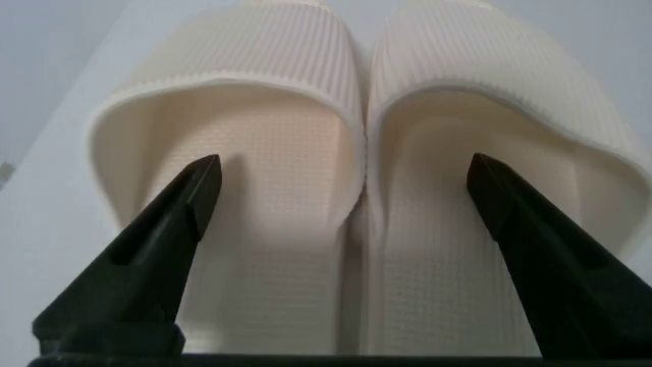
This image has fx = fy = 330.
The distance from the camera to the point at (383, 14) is 18.6 centimeters.
